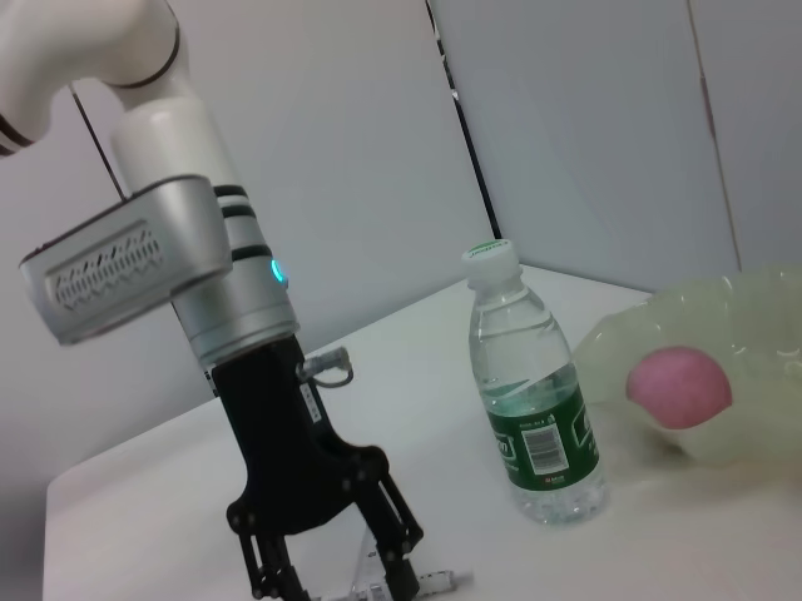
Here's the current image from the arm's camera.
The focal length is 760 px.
1. how long the bottle at (533, 401) is? Give it in inches.
7.2
2. Any idea how wide the bottle at (533, 401) is? Give it in inches.
2.3
3. Which is the far one, the fruit plate at (752, 326) or the ruler at (369, 569)?
fruit plate
4. what is distance of the bottle at (533, 401) to the camera
Give it in inches.
17.5
